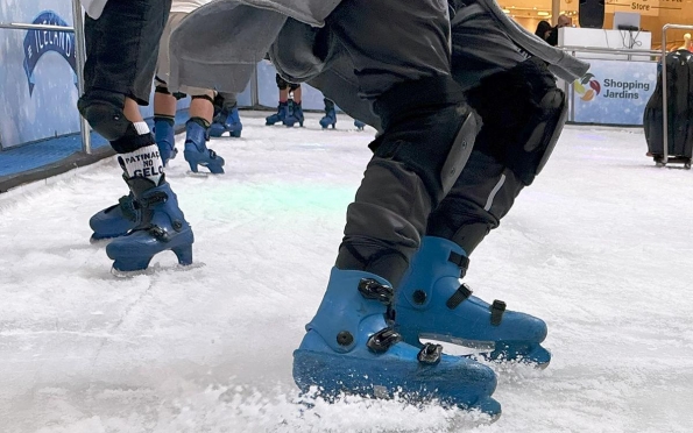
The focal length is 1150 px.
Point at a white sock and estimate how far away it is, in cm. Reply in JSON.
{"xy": [143, 162], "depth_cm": 251.4}
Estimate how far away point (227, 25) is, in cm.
169.5
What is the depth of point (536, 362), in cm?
181.3
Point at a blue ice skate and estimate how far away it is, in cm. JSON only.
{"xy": [380, 352], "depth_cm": 158.3}
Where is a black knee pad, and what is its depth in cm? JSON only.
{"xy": [428, 132], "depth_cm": 163.3}
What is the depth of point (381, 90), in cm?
166.5
